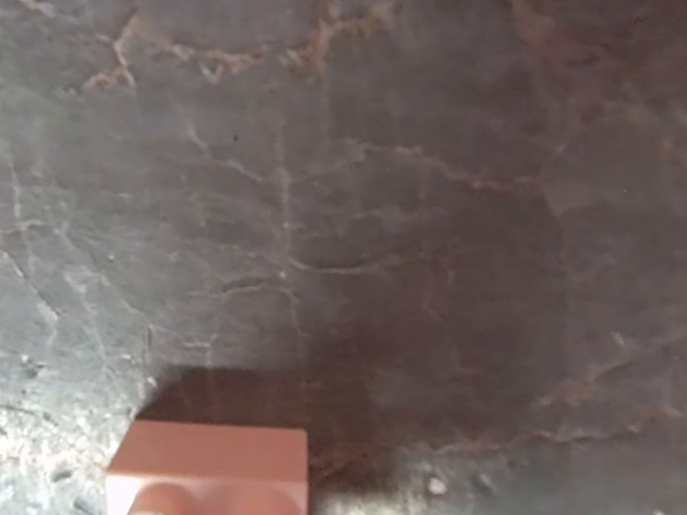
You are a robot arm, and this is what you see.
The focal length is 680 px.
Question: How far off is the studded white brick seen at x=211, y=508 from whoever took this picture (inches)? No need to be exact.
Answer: 4 in

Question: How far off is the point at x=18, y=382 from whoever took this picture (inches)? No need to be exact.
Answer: 5 in

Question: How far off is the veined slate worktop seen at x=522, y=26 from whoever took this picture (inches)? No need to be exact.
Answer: 4 in

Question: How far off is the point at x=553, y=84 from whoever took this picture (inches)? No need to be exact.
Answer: 4 in

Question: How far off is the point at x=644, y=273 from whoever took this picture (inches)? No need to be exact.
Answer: 5 in

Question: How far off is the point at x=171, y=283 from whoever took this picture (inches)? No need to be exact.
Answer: 4 in

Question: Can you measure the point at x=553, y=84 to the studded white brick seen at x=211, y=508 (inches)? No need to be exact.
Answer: 3 in

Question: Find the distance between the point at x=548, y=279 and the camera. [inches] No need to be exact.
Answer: 5 in

